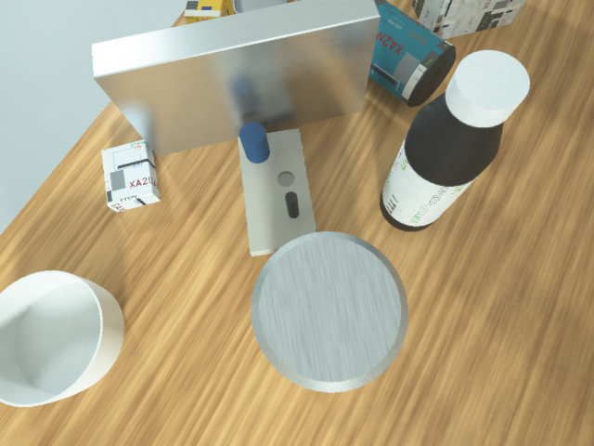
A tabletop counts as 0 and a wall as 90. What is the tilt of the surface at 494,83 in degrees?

0

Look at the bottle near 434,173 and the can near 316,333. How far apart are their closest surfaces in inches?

2

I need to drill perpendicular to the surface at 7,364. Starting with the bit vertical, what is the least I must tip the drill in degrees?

84

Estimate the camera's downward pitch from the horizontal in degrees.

72

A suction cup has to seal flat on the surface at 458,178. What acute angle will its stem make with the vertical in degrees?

89

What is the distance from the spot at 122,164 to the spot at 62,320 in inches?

5

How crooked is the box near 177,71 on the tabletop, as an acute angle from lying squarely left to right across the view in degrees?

13

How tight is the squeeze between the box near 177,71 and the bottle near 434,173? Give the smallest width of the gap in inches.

3

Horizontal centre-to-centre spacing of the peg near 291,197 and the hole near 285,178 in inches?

1

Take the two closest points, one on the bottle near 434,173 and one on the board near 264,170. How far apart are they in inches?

2

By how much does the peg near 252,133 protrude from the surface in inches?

1

